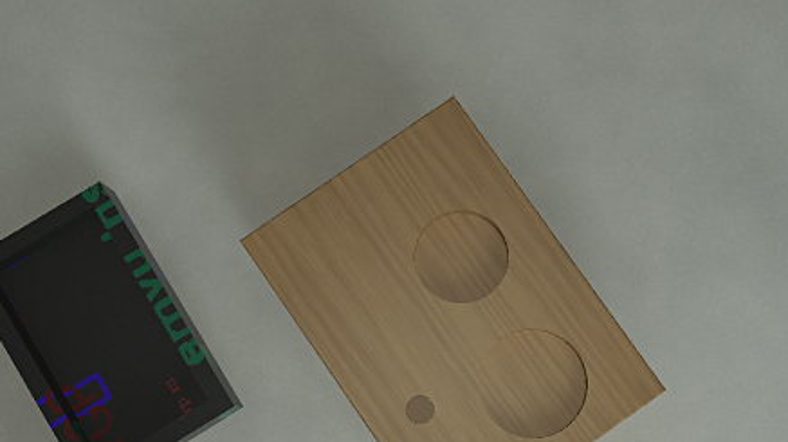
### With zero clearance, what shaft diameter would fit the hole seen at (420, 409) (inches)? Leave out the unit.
0.3

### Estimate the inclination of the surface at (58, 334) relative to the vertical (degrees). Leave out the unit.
90

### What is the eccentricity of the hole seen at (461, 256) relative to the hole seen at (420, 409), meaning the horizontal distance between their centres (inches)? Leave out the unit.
1.6

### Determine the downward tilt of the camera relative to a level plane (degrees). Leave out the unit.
78

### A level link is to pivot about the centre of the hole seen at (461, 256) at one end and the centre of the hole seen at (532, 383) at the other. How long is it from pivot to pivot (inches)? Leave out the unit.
1.5

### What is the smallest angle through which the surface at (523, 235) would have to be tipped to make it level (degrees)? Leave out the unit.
0

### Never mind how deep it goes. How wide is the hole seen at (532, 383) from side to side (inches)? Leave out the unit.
1.1

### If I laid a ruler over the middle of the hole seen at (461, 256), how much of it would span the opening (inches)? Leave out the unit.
1.0

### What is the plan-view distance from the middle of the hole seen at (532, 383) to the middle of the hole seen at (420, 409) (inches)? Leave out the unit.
1.2

